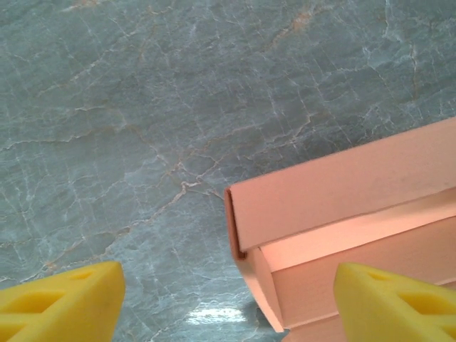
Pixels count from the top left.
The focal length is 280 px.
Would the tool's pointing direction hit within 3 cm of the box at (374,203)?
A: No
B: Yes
A
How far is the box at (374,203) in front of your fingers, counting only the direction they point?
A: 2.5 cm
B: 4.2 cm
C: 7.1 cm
A
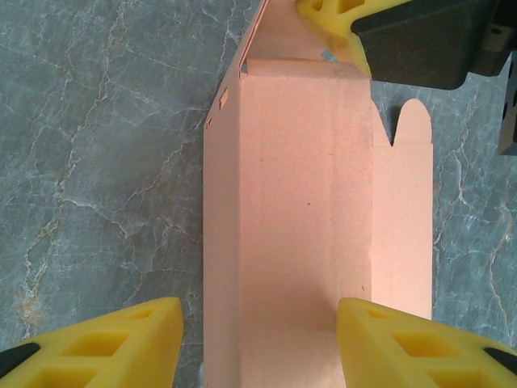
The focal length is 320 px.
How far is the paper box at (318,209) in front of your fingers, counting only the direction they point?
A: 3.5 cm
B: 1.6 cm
B
